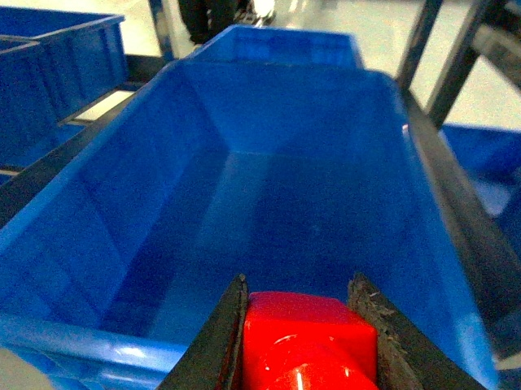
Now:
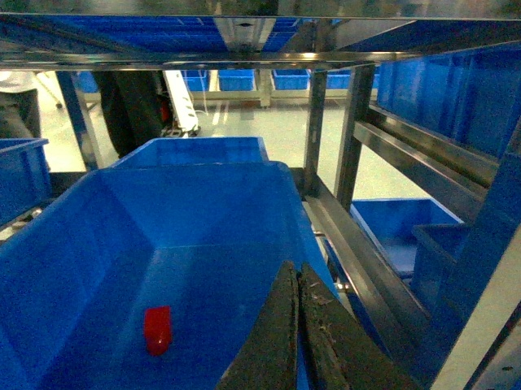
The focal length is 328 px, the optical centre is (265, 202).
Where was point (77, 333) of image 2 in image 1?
[159, 225]
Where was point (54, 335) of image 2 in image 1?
[140, 226]
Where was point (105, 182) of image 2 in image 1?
[186, 75]
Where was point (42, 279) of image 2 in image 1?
[130, 173]
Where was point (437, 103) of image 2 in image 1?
out of view
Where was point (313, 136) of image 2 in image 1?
[415, 38]
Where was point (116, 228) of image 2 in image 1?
[194, 126]
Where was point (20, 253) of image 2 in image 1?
[112, 146]
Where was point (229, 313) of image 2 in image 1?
[302, 231]
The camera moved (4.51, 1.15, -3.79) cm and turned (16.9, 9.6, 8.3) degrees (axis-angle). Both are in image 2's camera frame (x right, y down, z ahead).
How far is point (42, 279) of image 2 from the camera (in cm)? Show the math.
Same point in image 1: (130, 173)
Lens distortion: small
Corrected for the turn = (130, 173) rotated by (-16.9, -9.6, -8.3) degrees = (59, 299)
Disparity in y = 299 - 279 = 20 px
Pixels from centre = 299 - 202 = 97 px
Depth = (focal length * move down - pixels from centre * move ahead) / disparity = (328 * 1.15 - 97 * (-3.79)) / 20 = (377.2 - (-367.63)) / 20 = 744.83 / 20 = 37.2 cm
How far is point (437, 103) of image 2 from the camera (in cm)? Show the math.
Same point in image 1: out of view, so can't triangulate
Depth by eye: about 66.9 cm
